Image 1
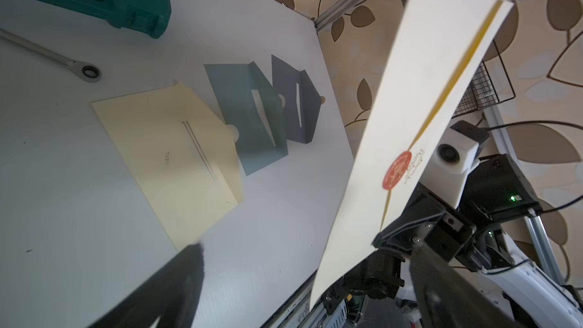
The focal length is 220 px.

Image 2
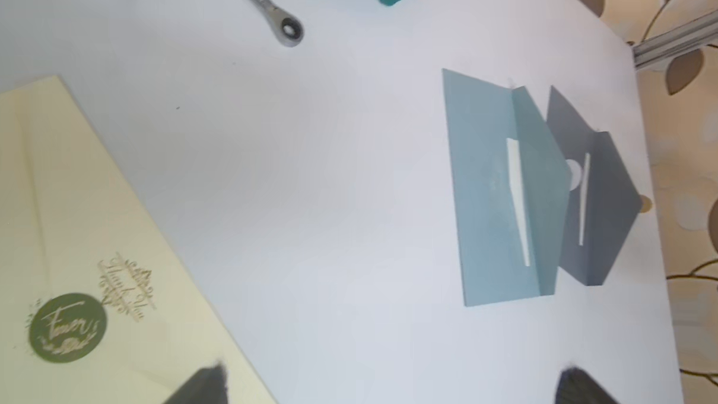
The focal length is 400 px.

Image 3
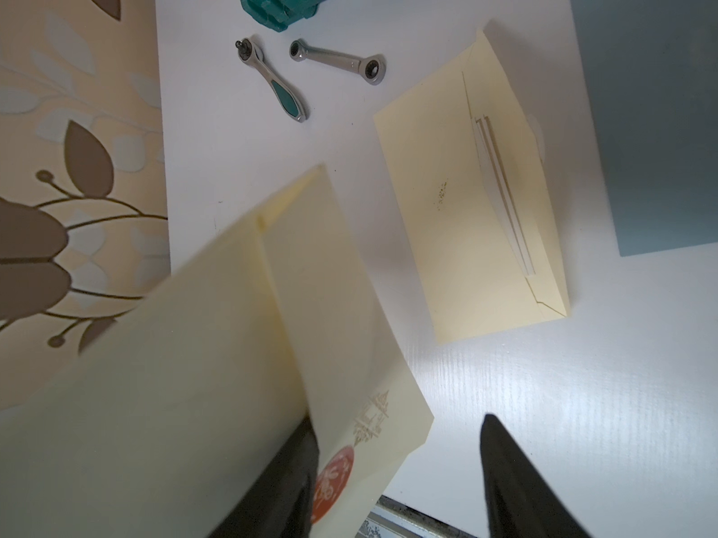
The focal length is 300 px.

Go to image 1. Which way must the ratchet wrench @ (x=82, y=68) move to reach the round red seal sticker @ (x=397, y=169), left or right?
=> right
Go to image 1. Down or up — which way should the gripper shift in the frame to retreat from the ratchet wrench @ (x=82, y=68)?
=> down
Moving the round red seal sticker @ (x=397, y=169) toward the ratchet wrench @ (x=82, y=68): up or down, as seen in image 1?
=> up
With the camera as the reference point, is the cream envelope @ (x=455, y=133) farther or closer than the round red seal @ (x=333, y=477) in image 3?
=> farther
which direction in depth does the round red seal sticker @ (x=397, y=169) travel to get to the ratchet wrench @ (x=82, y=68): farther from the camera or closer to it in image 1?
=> farther
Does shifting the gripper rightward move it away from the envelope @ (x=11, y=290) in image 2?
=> yep
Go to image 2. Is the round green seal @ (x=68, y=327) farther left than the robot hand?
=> yep
